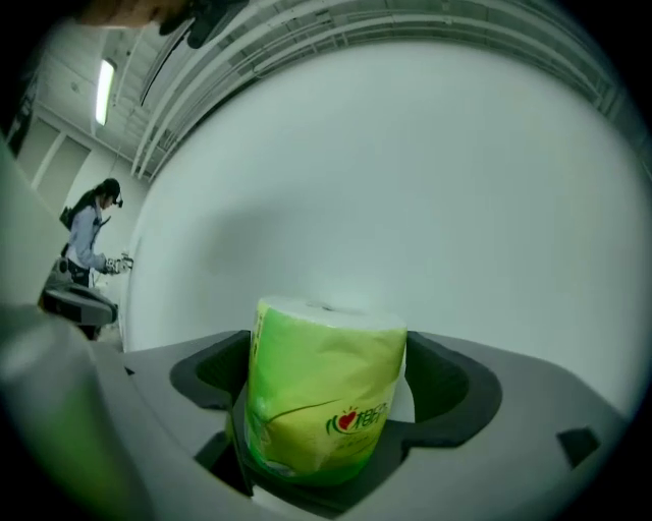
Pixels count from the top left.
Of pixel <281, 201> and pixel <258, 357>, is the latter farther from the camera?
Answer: no
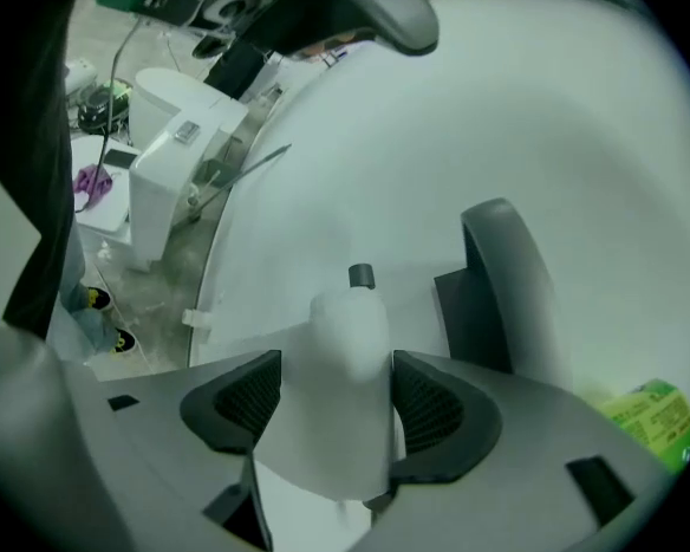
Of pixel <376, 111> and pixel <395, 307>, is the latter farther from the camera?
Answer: no
